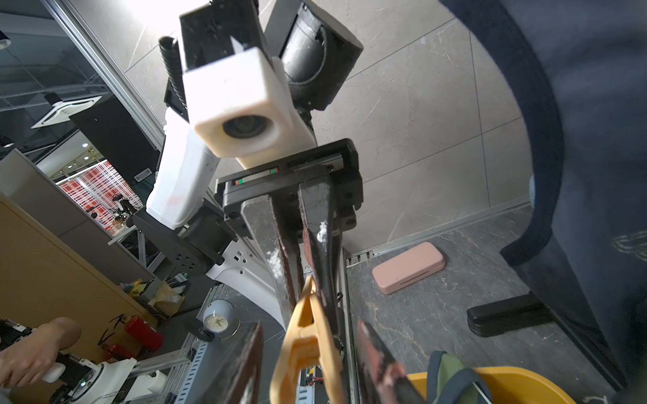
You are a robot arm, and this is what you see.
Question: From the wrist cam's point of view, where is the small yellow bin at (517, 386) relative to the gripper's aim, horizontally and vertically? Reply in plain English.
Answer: 26.8 cm right and 24.4 cm down, then it's aligned.

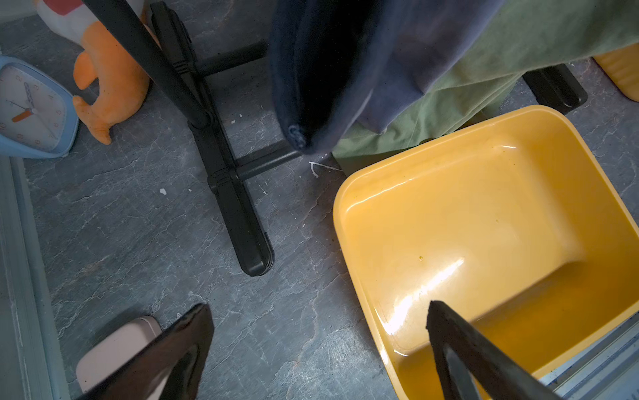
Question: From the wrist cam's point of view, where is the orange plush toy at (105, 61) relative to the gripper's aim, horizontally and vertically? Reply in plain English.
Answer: 26.4 cm left and 9.7 cm up, then it's aligned.

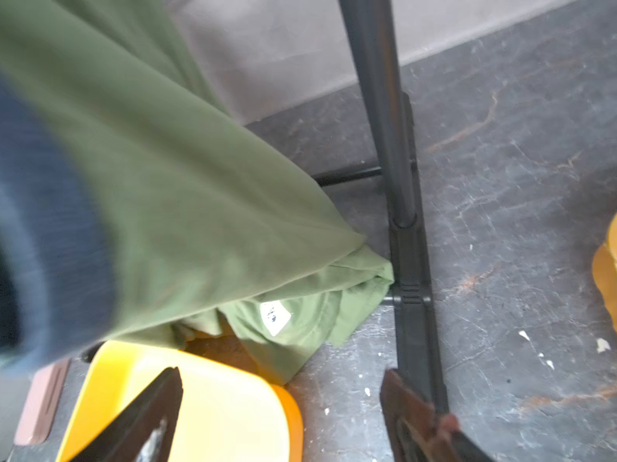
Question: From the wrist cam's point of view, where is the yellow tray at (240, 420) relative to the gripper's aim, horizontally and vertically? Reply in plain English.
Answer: 5.7 cm left and 25.3 cm down, then it's aligned.

